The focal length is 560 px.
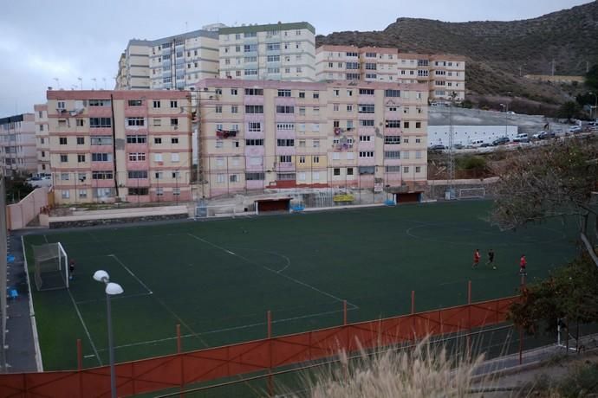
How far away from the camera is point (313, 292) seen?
2405 cm

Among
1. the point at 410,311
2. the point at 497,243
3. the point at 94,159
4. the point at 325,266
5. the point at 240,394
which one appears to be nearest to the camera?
the point at 240,394

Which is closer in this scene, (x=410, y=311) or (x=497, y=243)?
(x=410, y=311)

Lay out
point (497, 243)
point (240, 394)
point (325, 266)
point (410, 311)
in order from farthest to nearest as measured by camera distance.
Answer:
point (497, 243), point (325, 266), point (410, 311), point (240, 394)

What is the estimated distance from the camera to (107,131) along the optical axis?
5284cm

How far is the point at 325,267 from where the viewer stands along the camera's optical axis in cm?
2897

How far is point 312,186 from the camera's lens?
60062 millimetres

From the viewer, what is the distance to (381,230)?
41281 mm

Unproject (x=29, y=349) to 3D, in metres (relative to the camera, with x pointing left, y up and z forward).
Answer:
(8.75, -4.87, 18.03)

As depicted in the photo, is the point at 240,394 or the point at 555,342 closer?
the point at 240,394

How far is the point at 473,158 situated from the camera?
229ft

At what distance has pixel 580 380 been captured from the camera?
33.7 feet

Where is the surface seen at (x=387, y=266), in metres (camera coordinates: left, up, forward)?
(-4.66, -3.53, 29.22)

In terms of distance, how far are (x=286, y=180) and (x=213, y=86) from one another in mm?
12260

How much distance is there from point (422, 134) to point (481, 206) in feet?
43.7

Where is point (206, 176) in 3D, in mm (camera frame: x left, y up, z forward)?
(9295, 2313, 56031)

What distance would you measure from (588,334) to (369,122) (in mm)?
47665

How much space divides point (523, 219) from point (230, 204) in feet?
126

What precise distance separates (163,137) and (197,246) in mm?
21427

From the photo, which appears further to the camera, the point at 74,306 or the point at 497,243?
the point at 497,243

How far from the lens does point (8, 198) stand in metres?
53.2

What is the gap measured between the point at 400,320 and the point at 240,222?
3192cm

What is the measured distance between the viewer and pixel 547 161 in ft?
52.5
